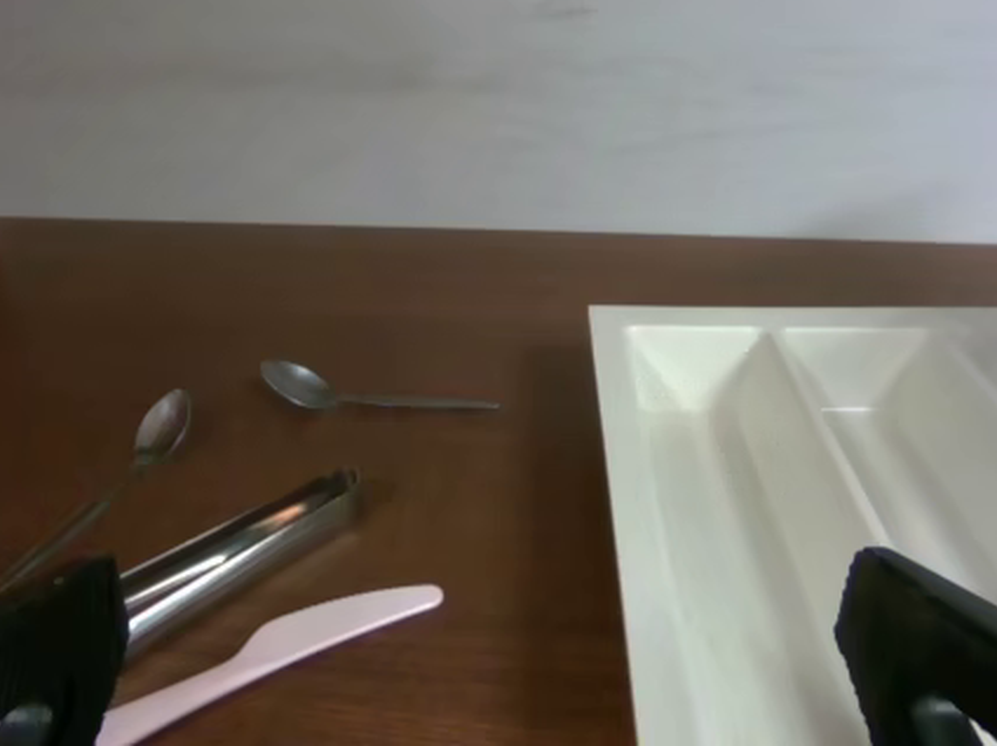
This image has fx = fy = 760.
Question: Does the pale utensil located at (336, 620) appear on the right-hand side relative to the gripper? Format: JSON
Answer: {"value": false}

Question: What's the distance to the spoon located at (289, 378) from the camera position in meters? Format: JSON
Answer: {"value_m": 0.421}

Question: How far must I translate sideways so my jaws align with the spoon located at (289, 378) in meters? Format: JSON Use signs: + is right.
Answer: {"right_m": -0.110}

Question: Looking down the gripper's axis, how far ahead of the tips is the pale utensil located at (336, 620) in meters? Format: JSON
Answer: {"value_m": 0.144}

